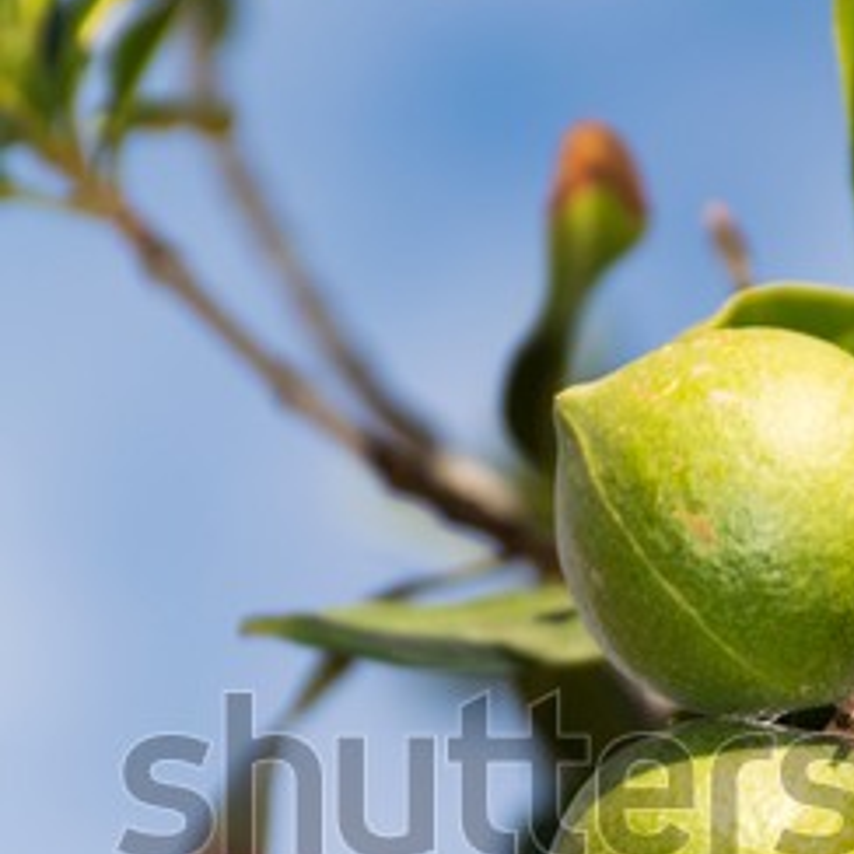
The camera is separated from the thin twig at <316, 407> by 43.9 centimetres.
